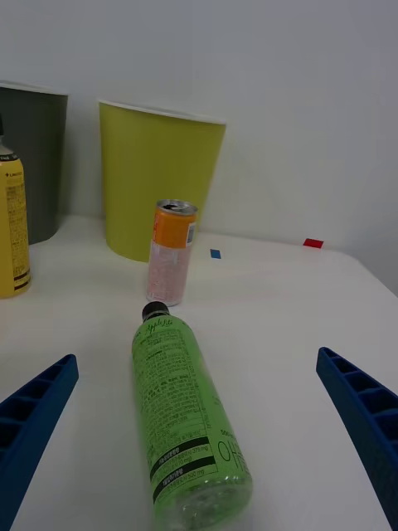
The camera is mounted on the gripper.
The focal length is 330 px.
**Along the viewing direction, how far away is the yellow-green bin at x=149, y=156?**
About 45 cm.

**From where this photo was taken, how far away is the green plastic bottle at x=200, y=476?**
About 19 cm.

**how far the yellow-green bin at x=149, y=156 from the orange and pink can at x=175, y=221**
About 13 cm.

